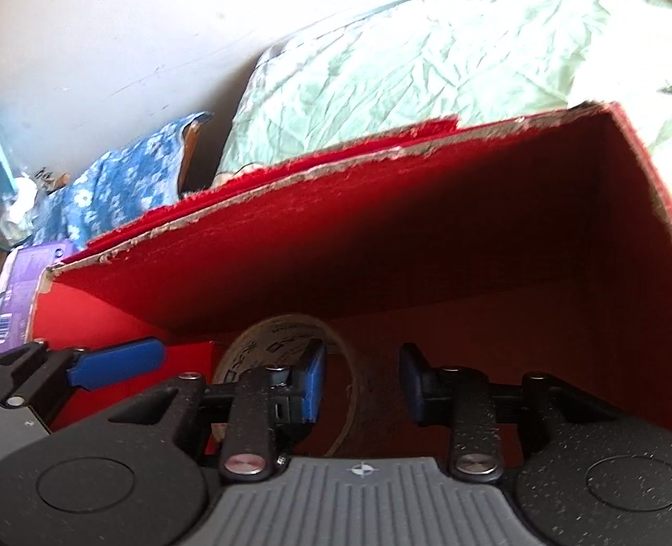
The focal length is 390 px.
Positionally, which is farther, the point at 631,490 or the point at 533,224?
the point at 533,224

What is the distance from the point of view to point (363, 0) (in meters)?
0.38

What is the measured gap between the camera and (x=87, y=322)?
0.684 feet

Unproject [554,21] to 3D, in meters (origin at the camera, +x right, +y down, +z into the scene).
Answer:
(0.199, -0.232, 0.267)

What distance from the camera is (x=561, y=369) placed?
168 mm

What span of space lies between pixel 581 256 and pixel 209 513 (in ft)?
0.59

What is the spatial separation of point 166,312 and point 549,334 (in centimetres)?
22.3

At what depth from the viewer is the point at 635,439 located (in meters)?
0.05

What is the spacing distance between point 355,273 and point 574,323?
116 millimetres

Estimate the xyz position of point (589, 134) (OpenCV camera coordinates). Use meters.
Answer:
(0.075, -0.041, 0.094)

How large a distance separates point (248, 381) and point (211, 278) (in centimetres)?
10.7

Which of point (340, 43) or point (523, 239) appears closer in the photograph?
point (523, 239)

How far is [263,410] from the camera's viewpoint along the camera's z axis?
0.243ft

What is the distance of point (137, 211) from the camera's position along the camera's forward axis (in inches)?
16.14

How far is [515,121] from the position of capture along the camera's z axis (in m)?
0.10

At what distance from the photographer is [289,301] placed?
21.1 cm

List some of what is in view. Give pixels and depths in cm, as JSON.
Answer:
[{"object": "pale green pillow", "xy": [441, 59], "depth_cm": 30.3}]

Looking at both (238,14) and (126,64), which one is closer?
(238,14)
